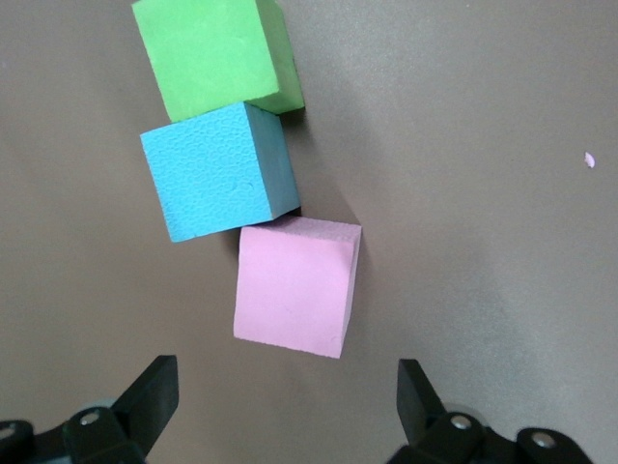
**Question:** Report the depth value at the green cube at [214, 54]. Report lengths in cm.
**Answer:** roughly 17.8 centimeters

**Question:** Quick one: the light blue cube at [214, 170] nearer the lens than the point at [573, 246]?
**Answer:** yes

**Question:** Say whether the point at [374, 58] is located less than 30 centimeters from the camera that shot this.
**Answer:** yes

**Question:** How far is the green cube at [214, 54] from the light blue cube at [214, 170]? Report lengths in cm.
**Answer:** roughly 5.5 centimeters

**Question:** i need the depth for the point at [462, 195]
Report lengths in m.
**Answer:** roughly 0.226 meters

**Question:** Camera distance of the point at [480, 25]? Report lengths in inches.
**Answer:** roughly 8.2 inches

